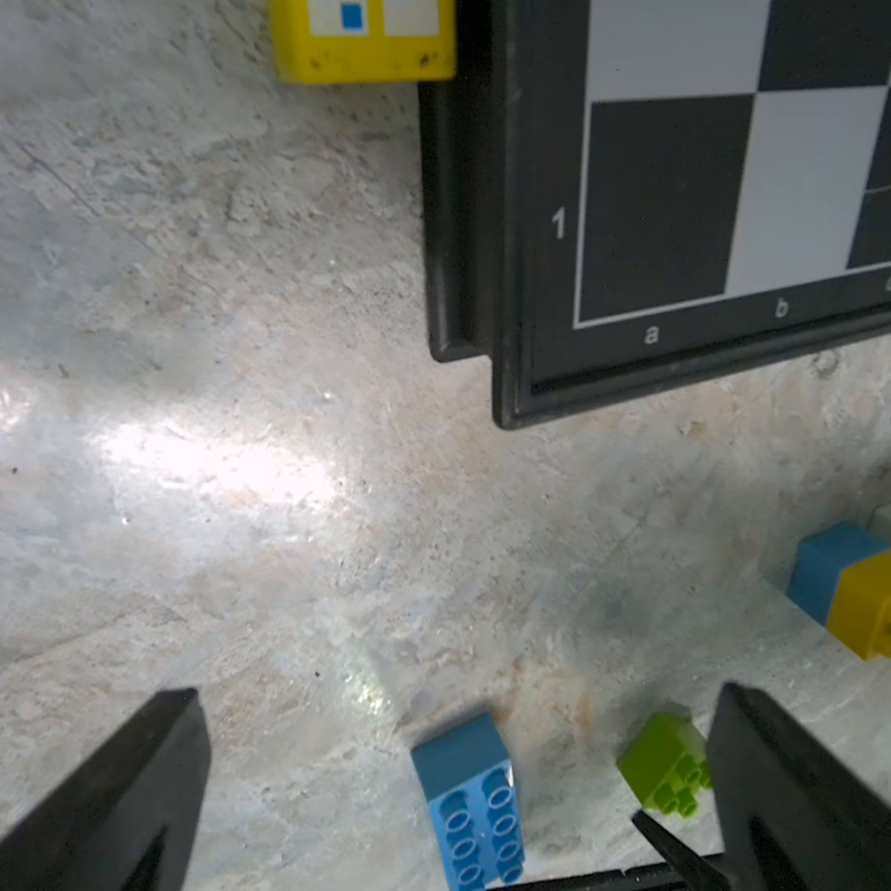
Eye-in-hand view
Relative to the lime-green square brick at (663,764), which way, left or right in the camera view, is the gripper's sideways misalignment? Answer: left
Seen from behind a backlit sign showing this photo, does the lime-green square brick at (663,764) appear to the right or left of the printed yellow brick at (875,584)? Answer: right
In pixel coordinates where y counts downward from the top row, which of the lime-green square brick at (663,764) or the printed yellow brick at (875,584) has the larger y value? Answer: the lime-green square brick
